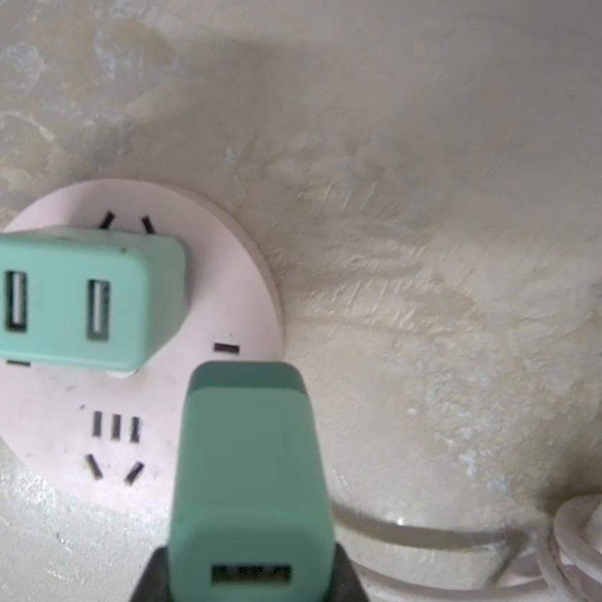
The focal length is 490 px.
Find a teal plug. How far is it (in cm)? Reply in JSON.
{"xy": [250, 515], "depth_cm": 7.7}
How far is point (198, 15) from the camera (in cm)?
16.0
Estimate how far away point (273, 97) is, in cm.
16.3
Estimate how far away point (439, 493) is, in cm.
18.3
